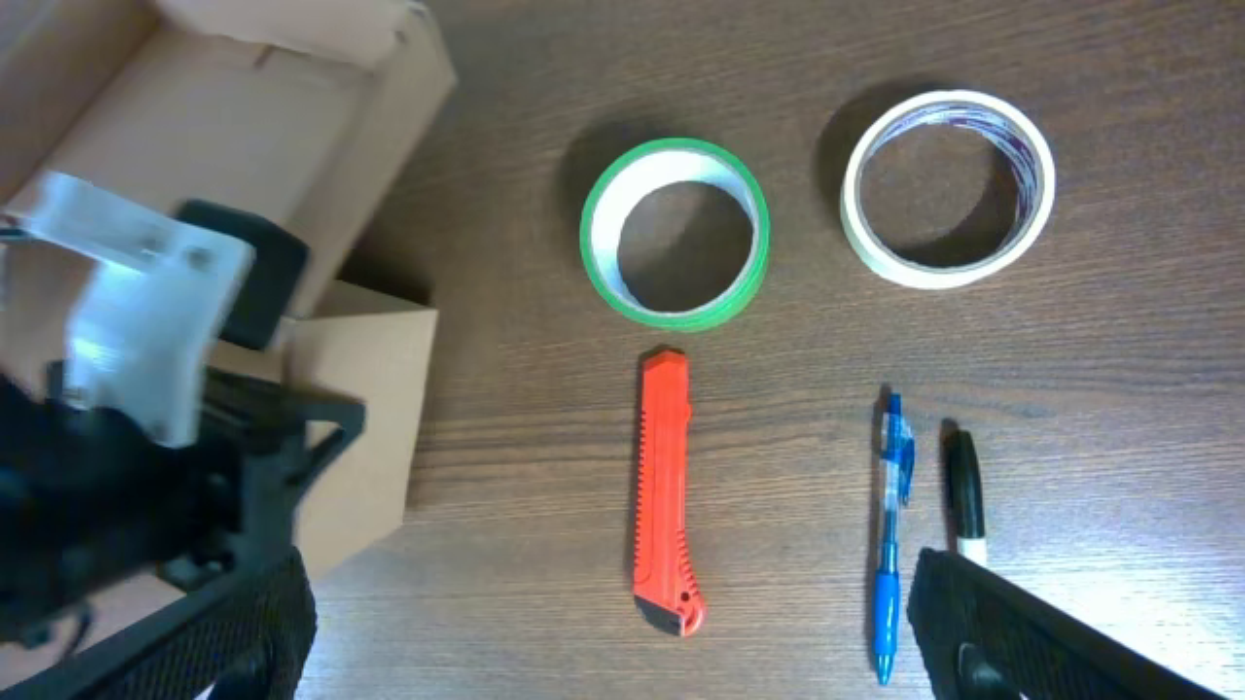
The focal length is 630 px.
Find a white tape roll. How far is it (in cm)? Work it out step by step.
Location: (961, 107)
Edges: (948, 92), (948, 286)
Apparent span = 286 - 92 = 194 px
True span: about 9.1 cm
Depth = focal length * true span / apparent span = 630 * 9.1 / 194 = 29.6 cm
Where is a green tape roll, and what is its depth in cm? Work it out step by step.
Location: (668, 162)
Edges: (657, 325), (694, 140)
Apparent span = sqrt((694 - 657)^2 + (325 - 140)^2) = 189 px
True span: about 8.8 cm
Depth = focal length * true span / apparent span = 630 * 8.8 / 189 = 29.3 cm
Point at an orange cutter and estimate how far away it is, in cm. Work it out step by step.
Location: (668, 592)
Edges: (652, 357), (670, 633)
Apparent span = sqrt((670 - 652)^2 + (633 - 357)^2) = 277 px
True span: about 14.6 cm
Depth = focal length * true span / apparent span = 630 * 14.6 / 277 = 33.2 cm
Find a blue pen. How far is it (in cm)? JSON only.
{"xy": [897, 434], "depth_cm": 31.2}
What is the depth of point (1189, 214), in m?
0.29
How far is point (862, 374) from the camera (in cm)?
32.3
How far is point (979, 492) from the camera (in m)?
0.30
